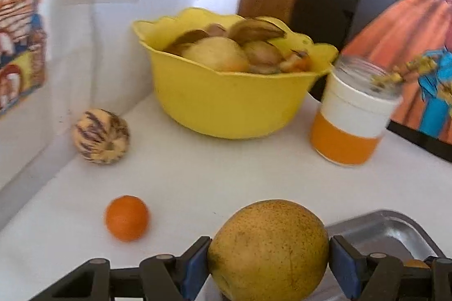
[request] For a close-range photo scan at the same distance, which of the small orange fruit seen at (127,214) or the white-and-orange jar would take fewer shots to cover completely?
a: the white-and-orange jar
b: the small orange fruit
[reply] b: the small orange fruit
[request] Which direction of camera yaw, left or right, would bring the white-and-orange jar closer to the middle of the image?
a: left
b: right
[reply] b: right
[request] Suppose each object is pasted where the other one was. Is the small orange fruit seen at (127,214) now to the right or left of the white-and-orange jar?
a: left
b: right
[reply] b: right
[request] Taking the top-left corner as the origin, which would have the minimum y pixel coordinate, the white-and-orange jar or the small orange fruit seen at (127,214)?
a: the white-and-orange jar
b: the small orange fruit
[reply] a: the white-and-orange jar
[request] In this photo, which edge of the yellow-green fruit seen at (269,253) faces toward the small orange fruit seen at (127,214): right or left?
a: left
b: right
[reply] a: left
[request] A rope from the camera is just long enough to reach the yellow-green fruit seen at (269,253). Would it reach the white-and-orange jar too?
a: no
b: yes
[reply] a: no
